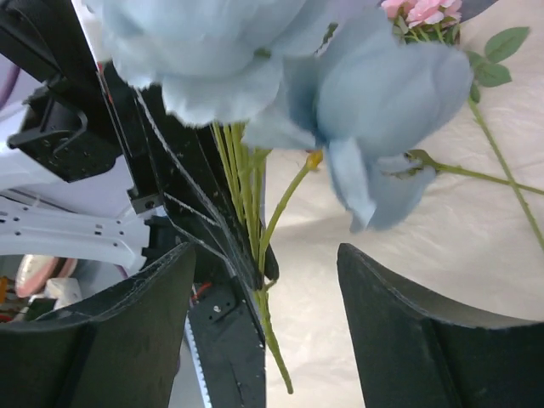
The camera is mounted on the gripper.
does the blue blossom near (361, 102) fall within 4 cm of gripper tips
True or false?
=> false
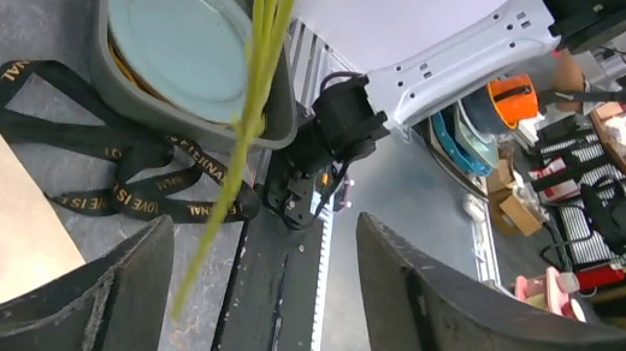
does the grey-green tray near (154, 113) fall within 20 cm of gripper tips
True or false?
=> false
